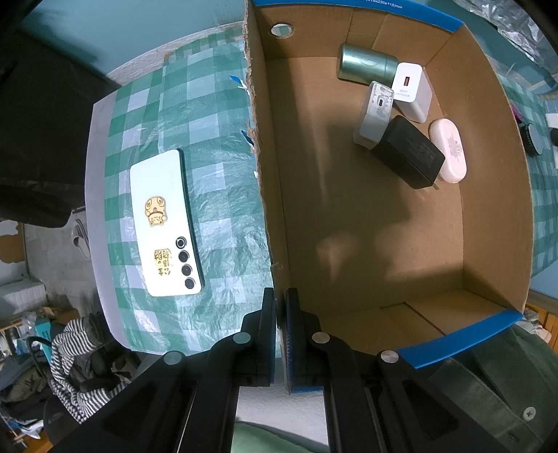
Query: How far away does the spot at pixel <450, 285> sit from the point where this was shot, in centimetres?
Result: The spot at pixel <450, 285> sits 20.3 cm from the camera.
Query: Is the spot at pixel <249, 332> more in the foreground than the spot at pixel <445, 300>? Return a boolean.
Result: True
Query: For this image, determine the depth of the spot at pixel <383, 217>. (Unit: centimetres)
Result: The depth of the spot at pixel <383, 217> is 20.8 cm.
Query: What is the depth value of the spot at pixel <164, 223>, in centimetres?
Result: The image puts the spot at pixel <164, 223> at a depth of 21.8 cm.
